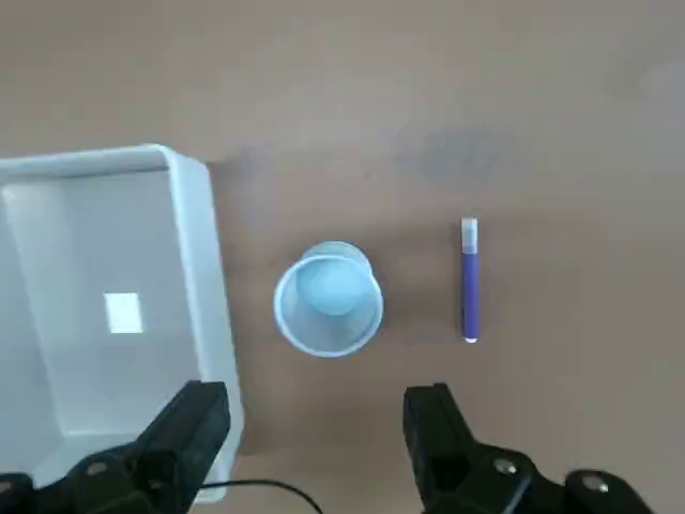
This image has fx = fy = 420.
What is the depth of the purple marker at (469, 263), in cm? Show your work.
True span ≈ 13.3 cm
Endpoints: (469, 217), (470, 342)
Span in the image = √((470 - 469)² + (342 - 217)²) = 125 px
Distance = focal length · true span / span in the image = 420 · 13.3 / 125 = 44.7 cm
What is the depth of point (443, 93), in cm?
40.2
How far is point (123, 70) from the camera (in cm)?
40.3
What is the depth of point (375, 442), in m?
0.477
